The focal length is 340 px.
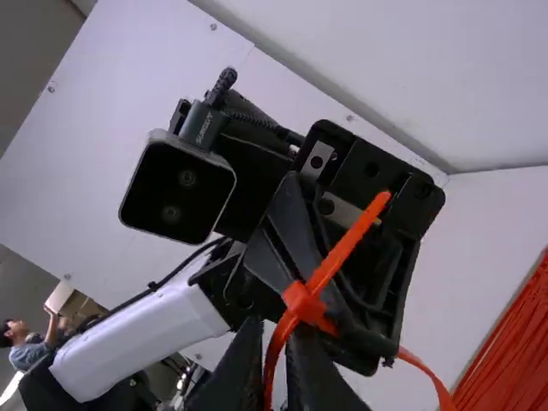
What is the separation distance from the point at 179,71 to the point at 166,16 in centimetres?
13.8

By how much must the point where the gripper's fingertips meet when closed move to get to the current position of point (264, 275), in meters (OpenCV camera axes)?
(-0.005, -0.009, 0.038)

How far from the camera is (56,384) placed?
302 mm

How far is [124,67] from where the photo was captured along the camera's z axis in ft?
2.72

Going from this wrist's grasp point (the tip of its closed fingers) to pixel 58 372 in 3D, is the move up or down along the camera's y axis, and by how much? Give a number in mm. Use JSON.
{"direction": "down", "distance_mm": 113}

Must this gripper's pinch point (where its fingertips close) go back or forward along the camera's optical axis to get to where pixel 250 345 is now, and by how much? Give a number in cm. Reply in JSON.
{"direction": "back", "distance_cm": 2.1}

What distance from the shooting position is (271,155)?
170 millimetres

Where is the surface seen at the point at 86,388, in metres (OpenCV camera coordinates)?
(-0.172, 0.163, 0.302)

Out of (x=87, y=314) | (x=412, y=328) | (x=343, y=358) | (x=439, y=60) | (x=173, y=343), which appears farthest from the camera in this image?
(x=87, y=314)

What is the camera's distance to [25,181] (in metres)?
0.83

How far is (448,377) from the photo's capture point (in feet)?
1.66

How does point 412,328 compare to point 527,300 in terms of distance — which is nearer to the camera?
point 527,300

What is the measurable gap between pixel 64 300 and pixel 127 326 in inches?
117.43

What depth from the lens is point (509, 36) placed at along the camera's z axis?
42.9 centimetres

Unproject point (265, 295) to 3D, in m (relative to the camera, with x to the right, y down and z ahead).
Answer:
(-0.004, 0.042, 0.163)

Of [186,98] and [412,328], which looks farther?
[186,98]

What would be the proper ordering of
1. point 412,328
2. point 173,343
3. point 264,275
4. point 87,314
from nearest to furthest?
point 264,275
point 173,343
point 412,328
point 87,314

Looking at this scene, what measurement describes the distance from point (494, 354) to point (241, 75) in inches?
30.25

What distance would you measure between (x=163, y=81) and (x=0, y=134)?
1497 mm

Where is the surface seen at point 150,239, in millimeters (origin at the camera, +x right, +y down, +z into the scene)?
(-318, 76, 853)

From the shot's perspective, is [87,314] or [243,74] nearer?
[243,74]

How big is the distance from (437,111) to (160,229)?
2.285 ft

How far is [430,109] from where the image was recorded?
27.50 inches

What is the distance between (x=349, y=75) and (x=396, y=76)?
14.0 cm

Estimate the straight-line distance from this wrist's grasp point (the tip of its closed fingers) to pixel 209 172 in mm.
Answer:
78

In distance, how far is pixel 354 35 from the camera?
0.63m

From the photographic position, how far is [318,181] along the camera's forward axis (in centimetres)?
16.4
